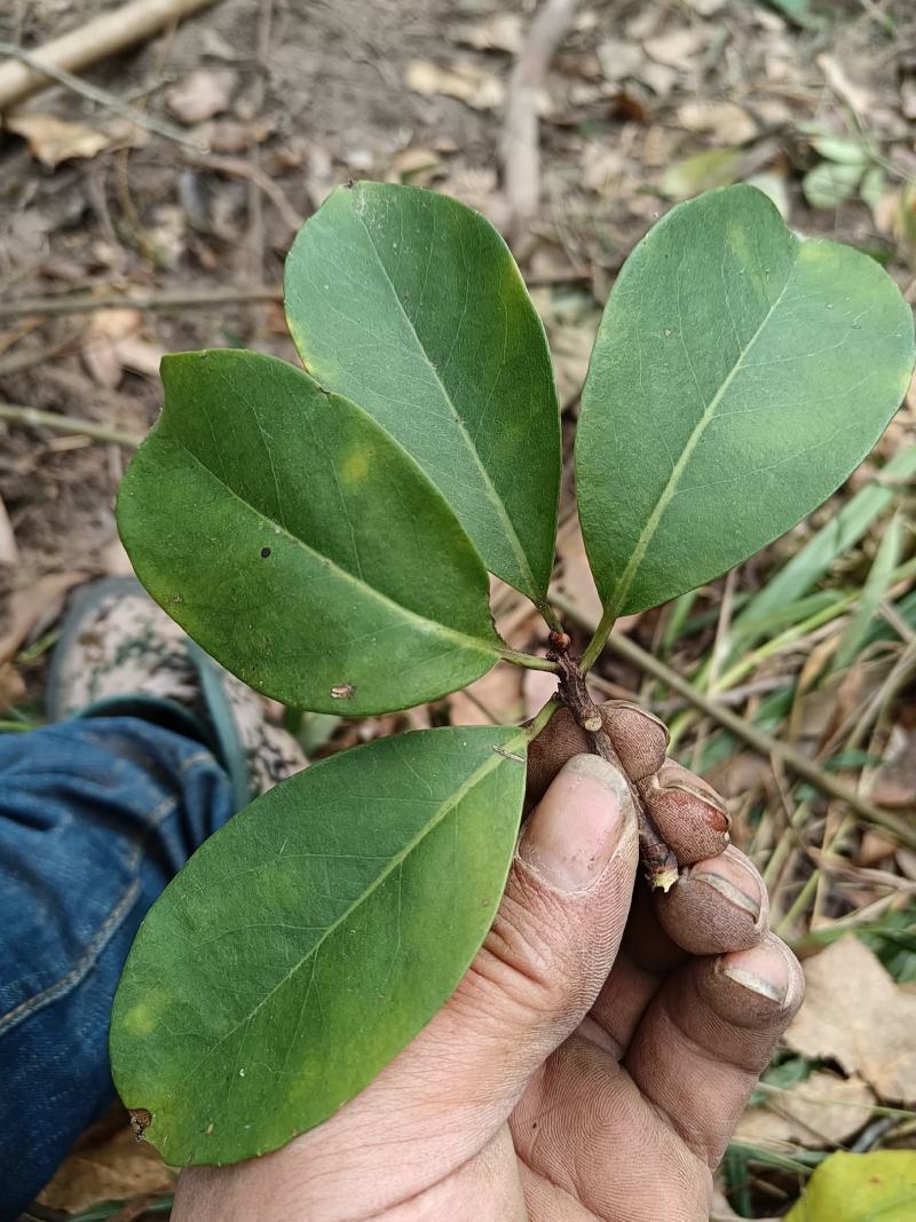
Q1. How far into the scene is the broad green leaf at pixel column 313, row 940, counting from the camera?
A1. 25.7 cm

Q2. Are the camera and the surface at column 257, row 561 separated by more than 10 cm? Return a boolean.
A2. True

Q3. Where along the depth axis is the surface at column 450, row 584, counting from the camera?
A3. 25.6 cm

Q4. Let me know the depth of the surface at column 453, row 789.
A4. 26.0 cm

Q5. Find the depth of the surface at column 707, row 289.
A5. 27.6 cm

